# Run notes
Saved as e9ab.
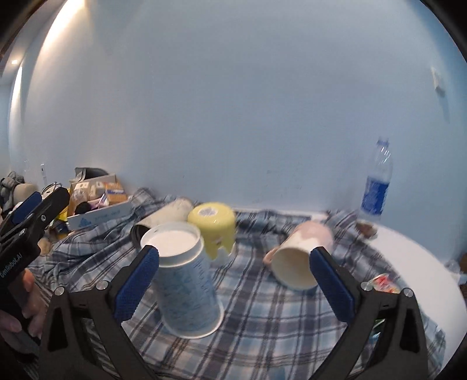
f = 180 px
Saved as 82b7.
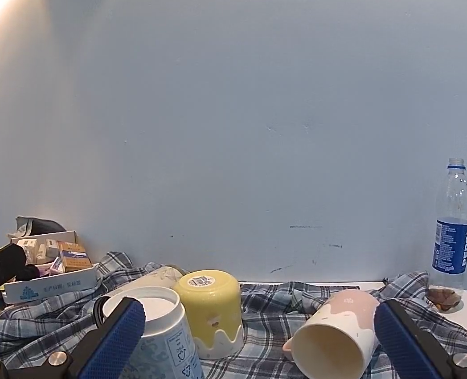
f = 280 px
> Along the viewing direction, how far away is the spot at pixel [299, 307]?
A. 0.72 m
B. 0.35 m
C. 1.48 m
B
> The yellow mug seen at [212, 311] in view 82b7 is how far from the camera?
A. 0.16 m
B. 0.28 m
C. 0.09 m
B
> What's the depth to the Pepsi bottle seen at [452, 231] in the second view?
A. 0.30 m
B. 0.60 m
A
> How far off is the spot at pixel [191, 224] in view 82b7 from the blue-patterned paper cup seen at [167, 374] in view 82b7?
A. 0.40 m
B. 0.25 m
A
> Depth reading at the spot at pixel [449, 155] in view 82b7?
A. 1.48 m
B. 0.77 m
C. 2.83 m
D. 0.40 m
D
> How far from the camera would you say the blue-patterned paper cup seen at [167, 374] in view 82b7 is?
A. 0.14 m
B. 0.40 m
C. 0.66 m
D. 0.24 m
A
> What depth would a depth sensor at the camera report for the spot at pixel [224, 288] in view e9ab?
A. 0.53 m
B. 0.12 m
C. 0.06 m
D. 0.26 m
D
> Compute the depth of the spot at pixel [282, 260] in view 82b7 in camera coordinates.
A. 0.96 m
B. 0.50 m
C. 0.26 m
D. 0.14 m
B
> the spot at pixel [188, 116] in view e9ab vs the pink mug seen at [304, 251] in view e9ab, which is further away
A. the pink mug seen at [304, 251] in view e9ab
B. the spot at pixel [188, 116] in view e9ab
B
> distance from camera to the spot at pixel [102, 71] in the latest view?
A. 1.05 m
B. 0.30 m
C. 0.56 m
C
